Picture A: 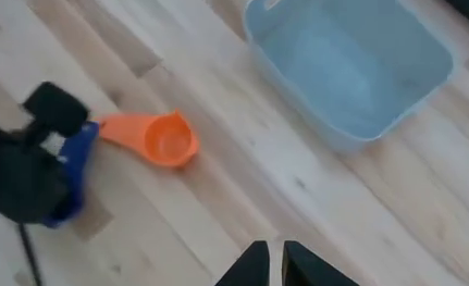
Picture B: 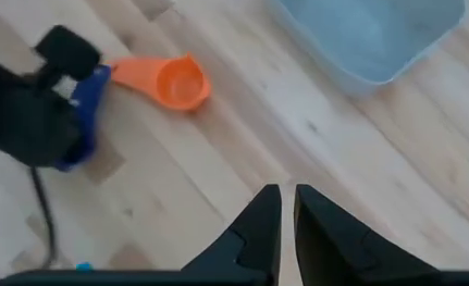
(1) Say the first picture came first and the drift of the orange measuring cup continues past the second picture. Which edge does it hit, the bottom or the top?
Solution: The top
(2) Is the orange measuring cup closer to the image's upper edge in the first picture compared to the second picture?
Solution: No
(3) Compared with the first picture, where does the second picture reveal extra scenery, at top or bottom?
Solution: Bottom
